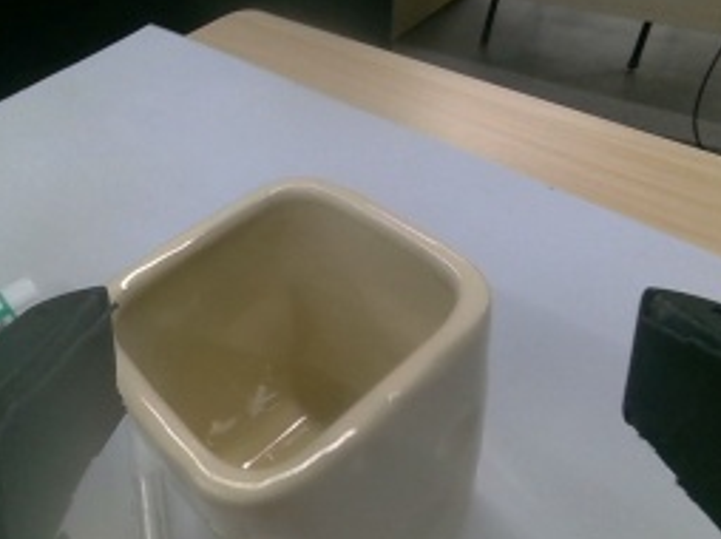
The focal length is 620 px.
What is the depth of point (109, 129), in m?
0.431
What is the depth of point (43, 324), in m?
0.083
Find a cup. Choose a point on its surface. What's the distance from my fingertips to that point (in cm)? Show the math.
Where the fingertips would meet: pixel (363, 312), depth ≈ 11.2 cm
Cup: pixel (305, 313), depth ≈ 21.3 cm
Ahead = object depth - fingertip depth = 21.3 - 11.2 = 10.1 cm
Right of the fingertips ≈ -1.2 cm
Down from the fingertips ≈ 0.6 cm
Distance = sqrt(ahead^2 + right^2 + down^2) = sqrt(10.1^2 + (-1.2)^2 + 0.6^2) = 10.2 cm
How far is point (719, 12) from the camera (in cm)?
116.4
